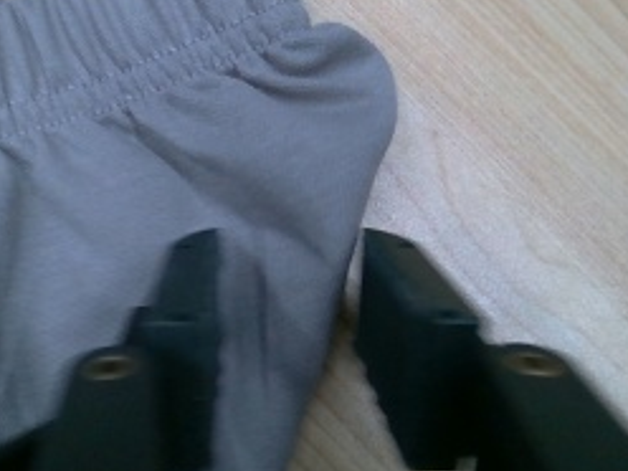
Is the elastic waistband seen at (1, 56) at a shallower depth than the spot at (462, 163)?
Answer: yes
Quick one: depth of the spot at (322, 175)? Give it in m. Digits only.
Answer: 0.099
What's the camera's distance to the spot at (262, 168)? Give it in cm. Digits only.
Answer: 9.9
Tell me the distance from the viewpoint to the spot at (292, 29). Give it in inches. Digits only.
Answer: 4.2
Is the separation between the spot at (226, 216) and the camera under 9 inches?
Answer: yes
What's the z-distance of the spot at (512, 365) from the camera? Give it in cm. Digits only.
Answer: 7.0
